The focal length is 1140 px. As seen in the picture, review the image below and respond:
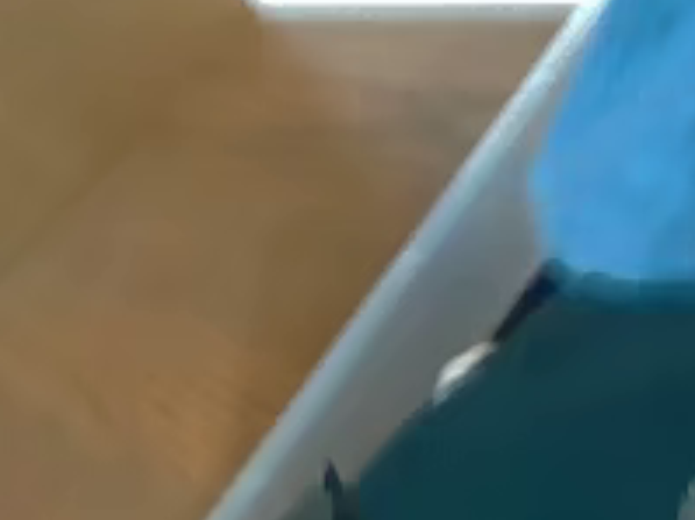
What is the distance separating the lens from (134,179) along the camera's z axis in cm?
87.1

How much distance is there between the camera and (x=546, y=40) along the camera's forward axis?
65.6 cm

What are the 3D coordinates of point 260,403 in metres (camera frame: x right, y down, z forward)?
(-0.040, 0.070, 0.586)

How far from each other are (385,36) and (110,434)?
1.063 feet

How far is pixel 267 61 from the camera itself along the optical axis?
0.878 meters

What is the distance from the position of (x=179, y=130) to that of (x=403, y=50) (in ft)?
0.701

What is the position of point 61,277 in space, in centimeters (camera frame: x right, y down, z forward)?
(-19.3, 1.0, 82.4)

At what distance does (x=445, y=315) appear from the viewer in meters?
0.350

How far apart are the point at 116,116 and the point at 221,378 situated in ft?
1.173

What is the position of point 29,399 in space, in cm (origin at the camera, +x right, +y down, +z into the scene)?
(-18.7, 8.2, 73.1)

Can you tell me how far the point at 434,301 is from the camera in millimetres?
349

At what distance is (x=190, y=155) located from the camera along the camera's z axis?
0.842 meters

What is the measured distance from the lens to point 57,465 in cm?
66.2

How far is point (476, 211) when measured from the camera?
0.354 metres

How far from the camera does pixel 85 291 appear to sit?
31.05 inches
